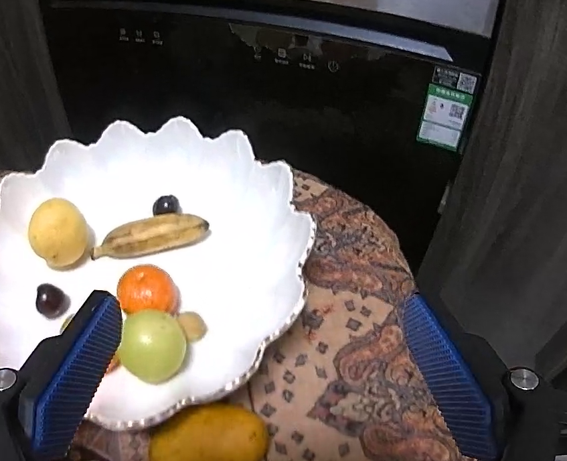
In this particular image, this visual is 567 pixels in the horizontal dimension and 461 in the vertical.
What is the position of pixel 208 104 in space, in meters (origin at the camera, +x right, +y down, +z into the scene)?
(-0.092, -0.154, 0.485)

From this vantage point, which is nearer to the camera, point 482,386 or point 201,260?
point 482,386

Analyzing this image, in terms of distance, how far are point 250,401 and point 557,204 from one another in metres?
0.38

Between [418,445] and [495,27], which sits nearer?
[418,445]

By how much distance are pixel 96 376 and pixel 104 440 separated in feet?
0.67

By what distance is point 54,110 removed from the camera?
24.00 inches

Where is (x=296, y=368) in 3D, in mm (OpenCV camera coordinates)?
(10, 102, 292)

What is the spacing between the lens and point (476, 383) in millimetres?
77

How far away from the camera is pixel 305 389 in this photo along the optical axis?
0.28m

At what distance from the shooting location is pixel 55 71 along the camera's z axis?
0.55 m

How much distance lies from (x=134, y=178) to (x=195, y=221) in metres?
0.09

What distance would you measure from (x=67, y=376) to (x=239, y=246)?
0.27 m

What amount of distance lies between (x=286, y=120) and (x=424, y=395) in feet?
1.06

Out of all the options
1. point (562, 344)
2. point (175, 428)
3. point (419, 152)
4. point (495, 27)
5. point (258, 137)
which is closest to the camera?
point (175, 428)

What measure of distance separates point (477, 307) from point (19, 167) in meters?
0.77

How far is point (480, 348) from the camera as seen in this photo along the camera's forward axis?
3.42 inches

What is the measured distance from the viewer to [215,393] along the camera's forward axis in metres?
0.21

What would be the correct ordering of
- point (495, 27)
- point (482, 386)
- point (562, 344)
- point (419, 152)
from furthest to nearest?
point (562, 344) > point (419, 152) > point (495, 27) > point (482, 386)

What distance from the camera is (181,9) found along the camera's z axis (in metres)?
0.40

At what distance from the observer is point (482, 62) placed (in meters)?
0.33

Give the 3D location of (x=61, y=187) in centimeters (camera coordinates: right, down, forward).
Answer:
(-21.2, -3.7, 35.2)

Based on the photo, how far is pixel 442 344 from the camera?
91 mm
